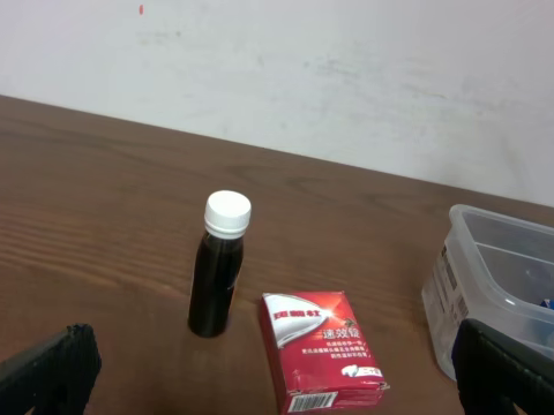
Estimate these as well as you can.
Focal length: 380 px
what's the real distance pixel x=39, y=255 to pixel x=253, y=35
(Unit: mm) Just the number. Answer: 379
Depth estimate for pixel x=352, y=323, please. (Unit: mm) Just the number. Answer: 284
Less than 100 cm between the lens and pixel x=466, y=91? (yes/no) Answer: Yes
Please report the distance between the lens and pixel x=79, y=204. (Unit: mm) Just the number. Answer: 386
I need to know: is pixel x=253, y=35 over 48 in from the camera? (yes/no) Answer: No
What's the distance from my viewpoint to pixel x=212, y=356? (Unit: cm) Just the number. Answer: 28
